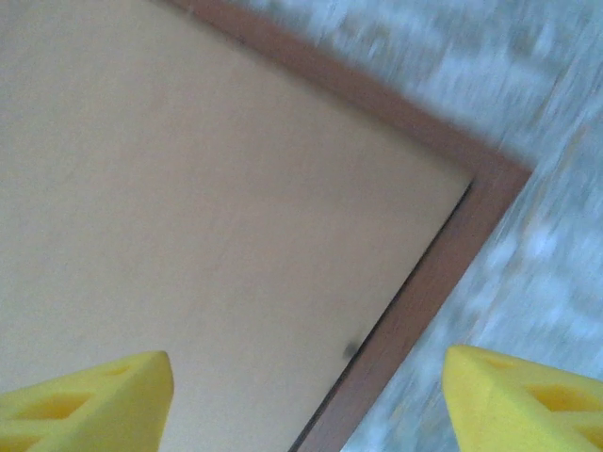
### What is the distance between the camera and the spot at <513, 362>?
3.1 inches from the camera.

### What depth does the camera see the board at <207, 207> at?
Estimated at 7.3 inches.

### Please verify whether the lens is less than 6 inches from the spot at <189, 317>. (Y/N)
N

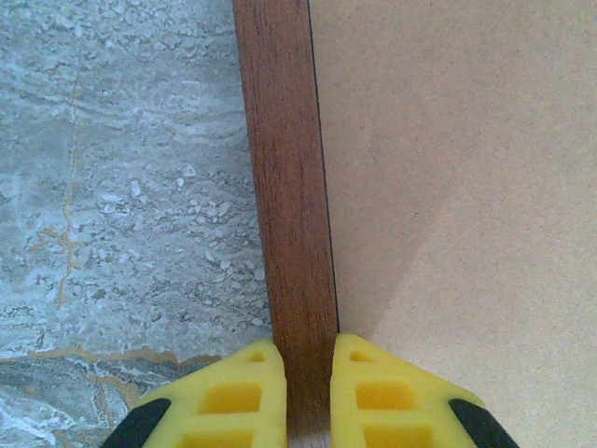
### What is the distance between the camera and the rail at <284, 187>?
3.2 inches from the camera.

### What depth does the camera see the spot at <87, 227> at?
Estimated at 3.5 inches.

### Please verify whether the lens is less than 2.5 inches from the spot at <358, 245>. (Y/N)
N

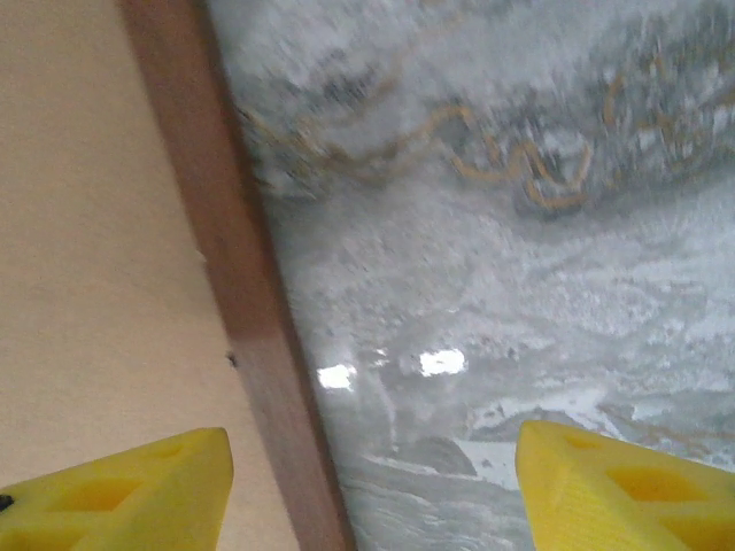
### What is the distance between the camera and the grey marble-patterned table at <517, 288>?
5.2 inches from the camera.

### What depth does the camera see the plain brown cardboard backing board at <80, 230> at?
Estimated at 4.7 inches.

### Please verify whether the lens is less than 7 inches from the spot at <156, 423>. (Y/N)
Y

